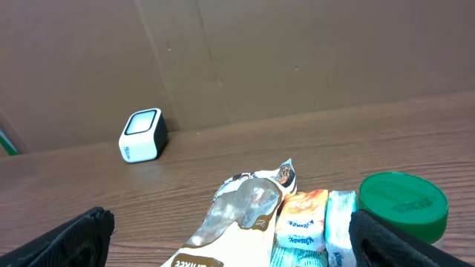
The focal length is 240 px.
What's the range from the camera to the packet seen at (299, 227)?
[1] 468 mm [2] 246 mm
2
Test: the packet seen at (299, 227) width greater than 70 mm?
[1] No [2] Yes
1
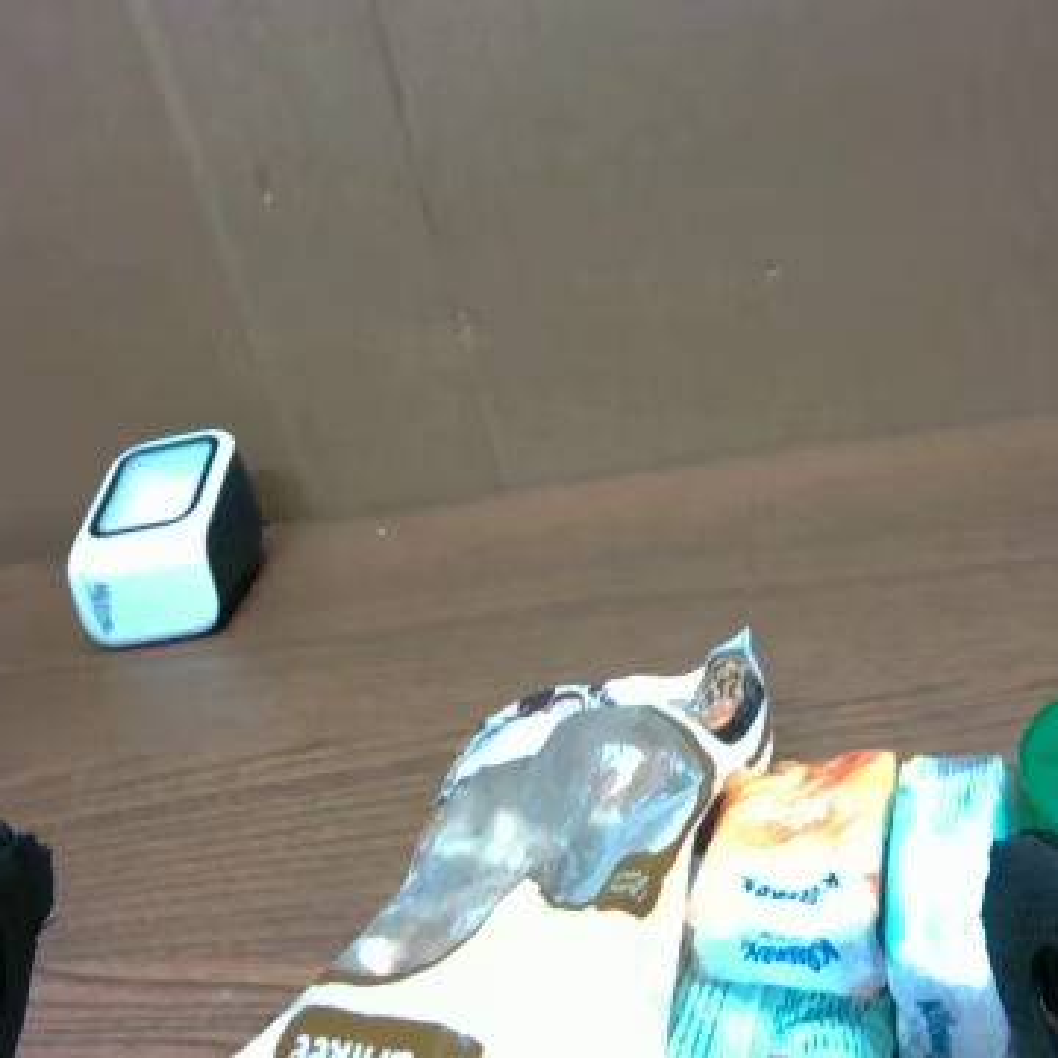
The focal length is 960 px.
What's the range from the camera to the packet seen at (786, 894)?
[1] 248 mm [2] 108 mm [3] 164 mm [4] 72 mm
1
